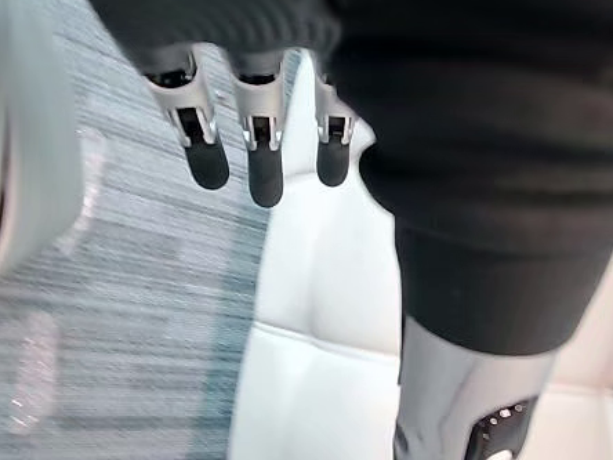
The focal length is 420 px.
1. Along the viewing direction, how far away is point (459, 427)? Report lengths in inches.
2.8
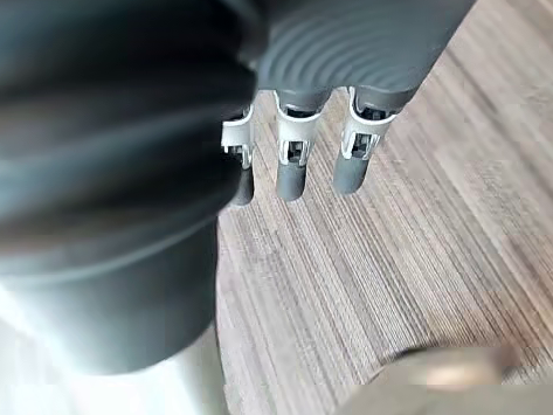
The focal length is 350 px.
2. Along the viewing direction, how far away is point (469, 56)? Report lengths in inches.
22.1
